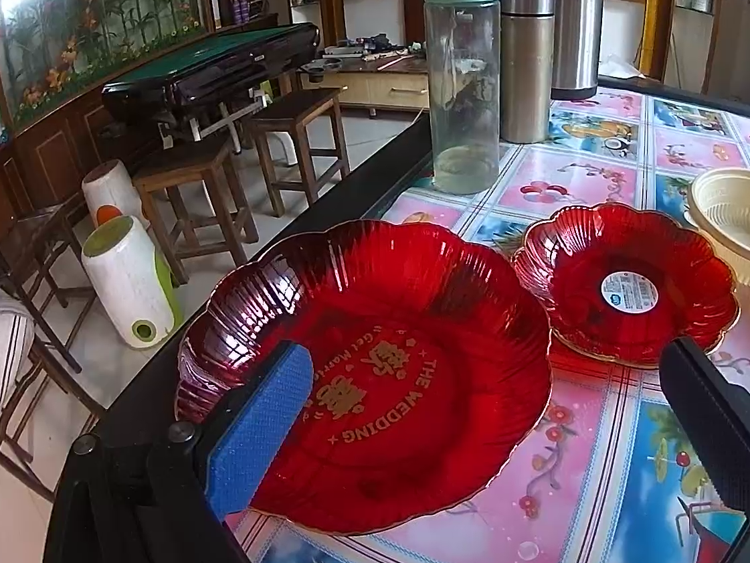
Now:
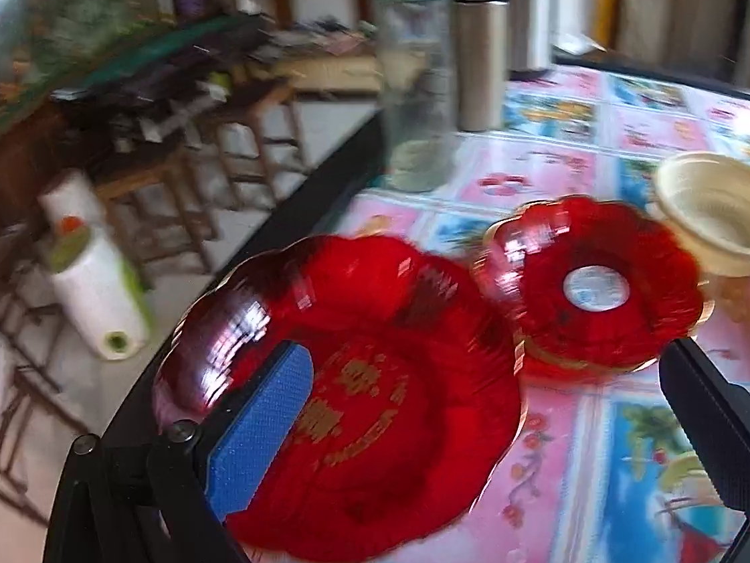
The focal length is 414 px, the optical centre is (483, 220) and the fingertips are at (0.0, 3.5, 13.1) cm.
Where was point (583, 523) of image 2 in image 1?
[600, 521]
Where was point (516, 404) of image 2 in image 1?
[540, 395]
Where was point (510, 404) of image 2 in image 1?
[533, 393]
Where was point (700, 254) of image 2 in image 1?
[732, 264]
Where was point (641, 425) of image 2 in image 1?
[667, 426]
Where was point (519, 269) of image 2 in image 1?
[555, 267]
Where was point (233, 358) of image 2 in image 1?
[260, 331]
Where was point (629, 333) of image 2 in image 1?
[659, 336]
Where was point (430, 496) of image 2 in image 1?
[445, 479]
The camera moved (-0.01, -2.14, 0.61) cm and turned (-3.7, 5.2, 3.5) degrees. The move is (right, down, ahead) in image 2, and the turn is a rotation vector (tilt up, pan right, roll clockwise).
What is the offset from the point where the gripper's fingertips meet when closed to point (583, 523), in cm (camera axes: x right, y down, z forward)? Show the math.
In image 1: (600, 521)
Lens distortion: too large to triangulate
Estimated depth ≈ 16.2 cm
Right of the camera ≈ 5.0 cm
Down from the camera ≈ 15.2 cm
Offset = (right, down, depth) − fingertips = (5.0, 15.2, 16.2) − (0.0, 3.5, 13.1) = (5.0, 11.7, 3.1) cm
Between the fingers? no
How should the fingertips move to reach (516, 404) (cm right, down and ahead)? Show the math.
In image 1: (540, 395)
Lens distortion: too large to triangulate
Estimated depth ≈ 17.6 cm
Right of the camera ≈ 1.5 cm
Down from the camera ≈ 8.4 cm
Offset = (right, down, depth) − fingertips = (1.5, 8.4, 17.6) − (0.0, 3.5, 13.1) = (1.5, 4.9, 4.5) cm
Between the fingers? no
